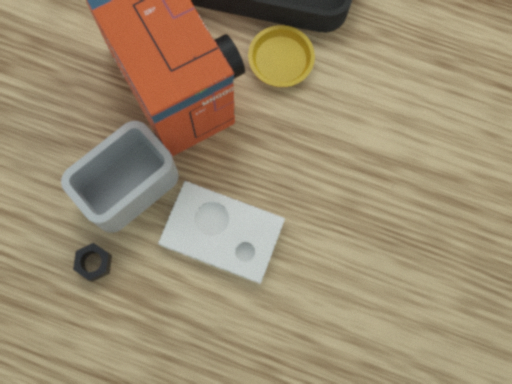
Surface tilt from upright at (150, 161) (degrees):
90
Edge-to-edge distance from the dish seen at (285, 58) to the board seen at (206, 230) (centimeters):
10.5
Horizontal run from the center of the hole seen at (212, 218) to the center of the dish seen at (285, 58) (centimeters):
15.5
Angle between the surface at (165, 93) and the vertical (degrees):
90
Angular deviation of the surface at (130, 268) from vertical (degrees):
90
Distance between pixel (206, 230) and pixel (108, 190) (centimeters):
8.7
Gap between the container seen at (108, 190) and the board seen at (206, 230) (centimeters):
0.8
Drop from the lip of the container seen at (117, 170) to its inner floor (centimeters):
3.8
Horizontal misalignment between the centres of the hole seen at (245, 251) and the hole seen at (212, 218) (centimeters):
3.8
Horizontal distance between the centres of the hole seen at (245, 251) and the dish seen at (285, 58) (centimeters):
17.3
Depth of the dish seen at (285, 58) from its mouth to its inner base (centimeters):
0.7
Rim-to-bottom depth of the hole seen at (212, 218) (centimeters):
0.5
